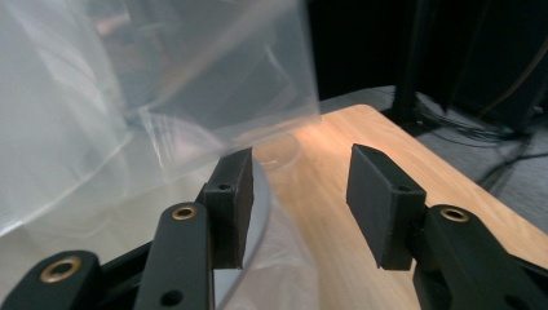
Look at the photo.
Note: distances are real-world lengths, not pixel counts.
Q1. Measure how far point column 485, row 140 and point column 449, row 167 are from each other.
A1. 120.0 centimeters

Q2. distance from point column 36, row 138 to point column 429, row 248?
A2. 23.0 centimeters

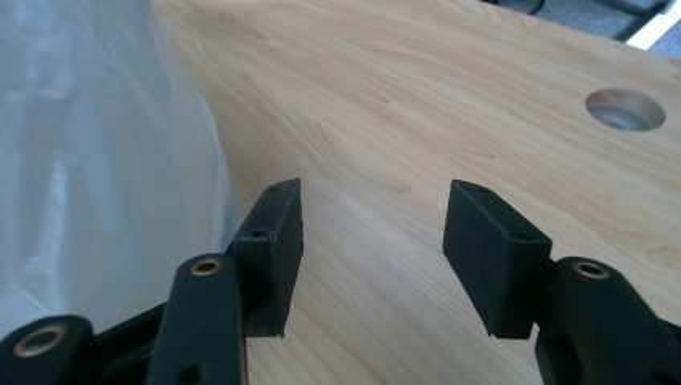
Q3. Measure how far point column 524, row 207 and point column 614, row 249 are from each other.
A3. 5.0 centimeters

Q4. distance from point column 506, row 140 to point column 456, row 366?
A4. 16.1 centimeters

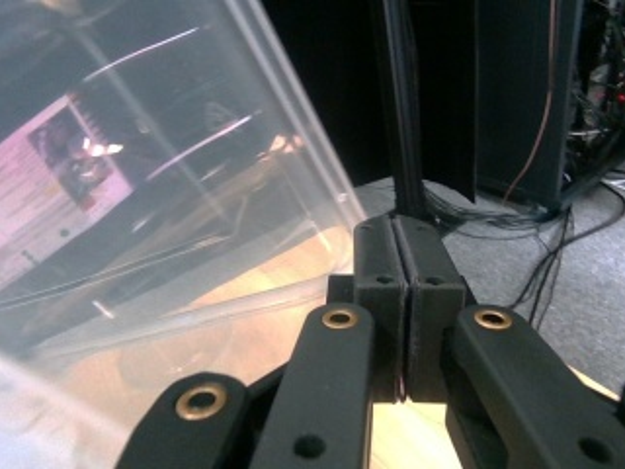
Q5. Measure how far point column 391, row 83 and point column 463, row 104 are from each other.
A5. 26.4 centimeters

Q6. distance from point column 538, row 448 to point column 577, row 241?
A6. 162.4 centimeters

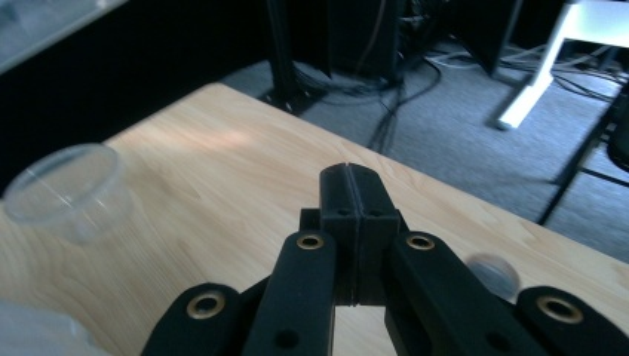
Q7. Measure how far point column 416, row 235 and point column 423, row 66 are from each other.
A7. 188.1 centimeters

Q8. distance from point column 134, row 226 to point column 76, row 125?
A8. 96.9 centimeters

